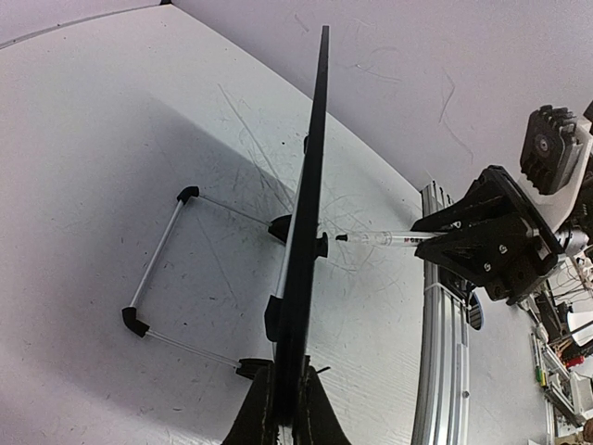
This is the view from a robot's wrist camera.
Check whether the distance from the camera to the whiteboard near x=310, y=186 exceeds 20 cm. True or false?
False
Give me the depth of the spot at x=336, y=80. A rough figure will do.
Around 60 cm.
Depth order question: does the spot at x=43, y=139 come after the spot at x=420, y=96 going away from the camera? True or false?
False
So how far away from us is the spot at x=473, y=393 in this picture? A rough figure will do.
The camera is 38 cm from the spot at x=473, y=393.
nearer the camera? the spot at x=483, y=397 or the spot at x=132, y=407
The spot at x=132, y=407, by the look of it.
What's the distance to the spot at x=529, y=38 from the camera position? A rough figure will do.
Somewhere near 41 cm.
